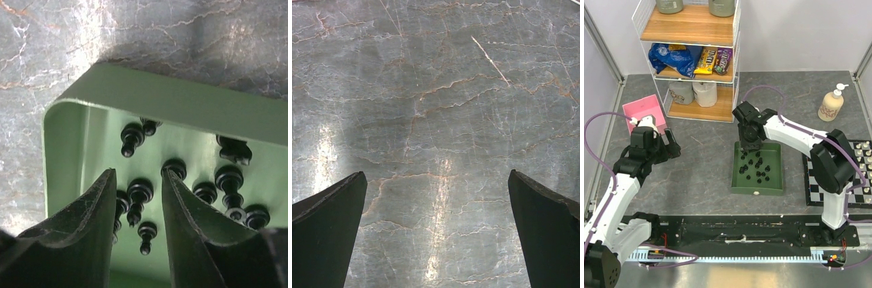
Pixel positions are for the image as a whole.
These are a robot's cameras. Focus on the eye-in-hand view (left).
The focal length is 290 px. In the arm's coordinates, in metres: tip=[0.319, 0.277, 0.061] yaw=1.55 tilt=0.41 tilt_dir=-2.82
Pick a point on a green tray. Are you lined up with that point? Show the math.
Green tray: at (236, 124)
Where the gripper would land: (148, 138)
Gap right in the image ≈ 0.043 m
Gap up in the image ≈ 0.033 m
Image right, in the arm's axes = (cos(yaw), sin(yaw)) = (cos(1.55), sin(1.55)) = (0.021, 1.000)
Image up, in the arm's axes = (-sin(yaw), cos(yaw)) = (-1.000, 0.021)
Move = gap right × image right + gap up × image up = 0.043 × (0.021, 1.000) + 0.033 × (-1.000, 0.021) = (-0.032, 0.044) m
New position = tip + move = (0.319, 0.277) + (-0.032, 0.044) = (0.287, 0.321) m
Length of the move = √((-0.032)² + 0.044²) = 0.054 m
Lined up (within 0.02 m)? 0.054 ≥ 0.02, so no
